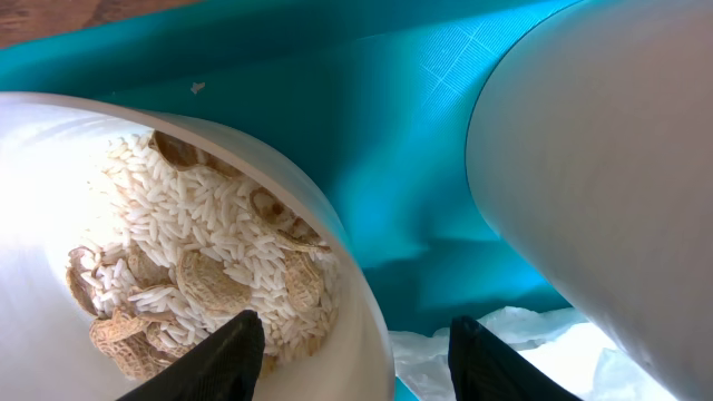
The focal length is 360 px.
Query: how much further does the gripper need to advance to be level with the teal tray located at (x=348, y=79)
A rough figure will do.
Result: The remaining forward travel before the fingers are even with the teal tray is 3 centimeters.
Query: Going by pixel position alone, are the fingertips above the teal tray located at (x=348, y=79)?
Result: No.
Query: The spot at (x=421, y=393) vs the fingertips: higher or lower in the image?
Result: In the image, the spot at (x=421, y=393) appears lower than the fingertips.
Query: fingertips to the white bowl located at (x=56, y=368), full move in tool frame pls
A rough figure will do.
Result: Reaching the white bowl located at (x=56, y=368) means the fingers travel 9 centimeters left, 2 centimeters down and 0 centimeters forward.
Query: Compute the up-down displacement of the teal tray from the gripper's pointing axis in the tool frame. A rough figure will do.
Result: The TCP, moving up or down in the tool frame to center on the teal tray, needs to go 6 centimeters up.
